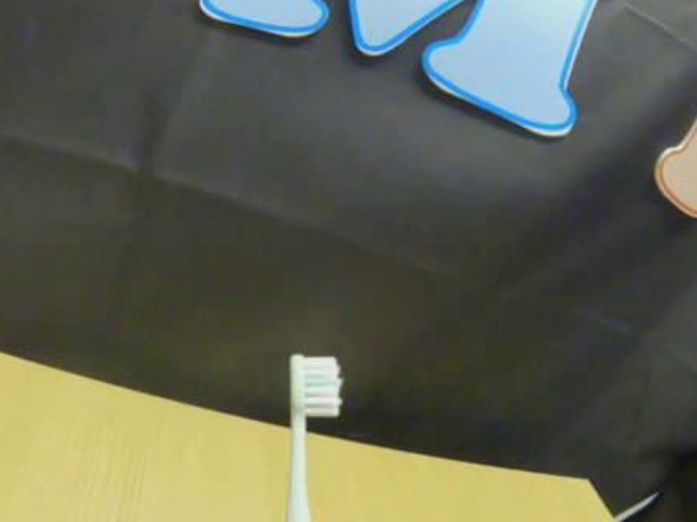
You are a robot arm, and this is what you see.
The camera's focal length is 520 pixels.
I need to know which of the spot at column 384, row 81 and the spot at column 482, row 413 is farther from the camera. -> It's the spot at column 482, row 413.
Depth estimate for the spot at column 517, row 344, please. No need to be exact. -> Roughly 643 mm from the viewpoint.
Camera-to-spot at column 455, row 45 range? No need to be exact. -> I'd estimate 507 mm.
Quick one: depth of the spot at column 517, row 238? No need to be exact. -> Around 594 mm.
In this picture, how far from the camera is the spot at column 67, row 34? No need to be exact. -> Somewhere near 448 mm.
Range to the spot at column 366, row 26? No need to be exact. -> Roughly 493 mm.
